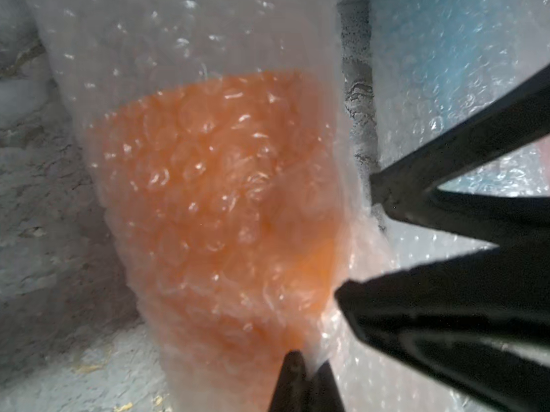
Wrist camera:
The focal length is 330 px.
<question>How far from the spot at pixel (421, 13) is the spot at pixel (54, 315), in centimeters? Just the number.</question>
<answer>22.8</answer>
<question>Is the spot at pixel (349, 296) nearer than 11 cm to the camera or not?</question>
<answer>yes</answer>
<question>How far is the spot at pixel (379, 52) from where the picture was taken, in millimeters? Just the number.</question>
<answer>210</answer>
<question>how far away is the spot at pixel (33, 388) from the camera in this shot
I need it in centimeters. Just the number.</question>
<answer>14.5</answer>
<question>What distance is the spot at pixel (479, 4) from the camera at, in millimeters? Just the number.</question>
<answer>165</answer>
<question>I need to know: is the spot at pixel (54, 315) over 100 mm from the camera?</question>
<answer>yes</answer>
